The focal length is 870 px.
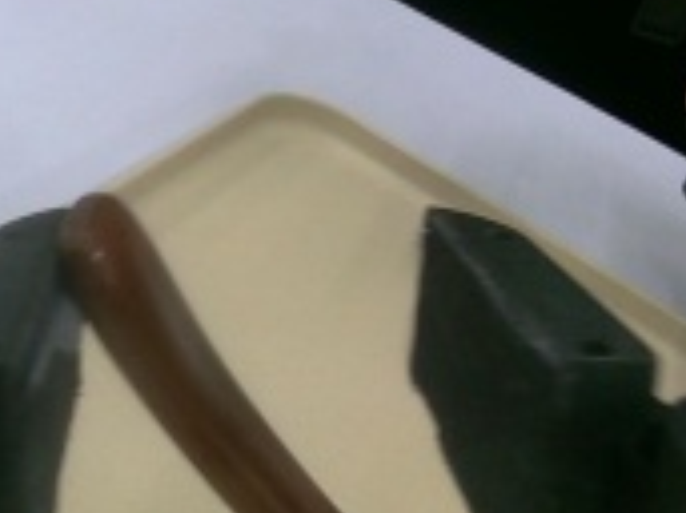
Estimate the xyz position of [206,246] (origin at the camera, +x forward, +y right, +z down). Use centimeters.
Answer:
(27.7, -4.4, -0.3)

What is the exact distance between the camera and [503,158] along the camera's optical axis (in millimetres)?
443

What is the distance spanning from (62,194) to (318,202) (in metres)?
0.101

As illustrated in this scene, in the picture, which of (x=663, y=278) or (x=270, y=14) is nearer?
(x=663, y=278)

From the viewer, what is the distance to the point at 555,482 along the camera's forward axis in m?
0.079

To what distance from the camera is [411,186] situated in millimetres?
369

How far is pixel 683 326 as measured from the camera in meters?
0.366

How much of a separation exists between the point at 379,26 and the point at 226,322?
303mm

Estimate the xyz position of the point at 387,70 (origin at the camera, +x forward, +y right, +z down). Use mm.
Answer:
(463, 21, -97)

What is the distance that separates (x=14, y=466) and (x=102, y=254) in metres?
0.024

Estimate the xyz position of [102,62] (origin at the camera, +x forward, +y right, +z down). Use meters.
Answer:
(0.341, -0.097, -0.079)

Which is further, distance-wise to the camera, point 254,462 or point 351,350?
point 351,350

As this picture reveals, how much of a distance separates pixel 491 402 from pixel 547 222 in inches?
12.98

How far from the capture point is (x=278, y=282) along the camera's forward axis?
282 mm

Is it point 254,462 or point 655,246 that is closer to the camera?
point 254,462

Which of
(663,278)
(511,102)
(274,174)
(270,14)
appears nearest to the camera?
(274,174)

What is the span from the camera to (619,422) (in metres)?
0.078

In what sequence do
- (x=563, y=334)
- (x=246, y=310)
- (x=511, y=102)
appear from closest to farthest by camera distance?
(x=563, y=334)
(x=246, y=310)
(x=511, y=102)

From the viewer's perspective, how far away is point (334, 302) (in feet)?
0.947

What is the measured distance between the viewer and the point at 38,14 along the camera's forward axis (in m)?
0.347

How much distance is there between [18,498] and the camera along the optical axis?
6.7 centimetres

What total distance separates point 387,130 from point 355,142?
4.4 centimetres

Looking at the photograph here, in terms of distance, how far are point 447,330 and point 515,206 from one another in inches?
12.47
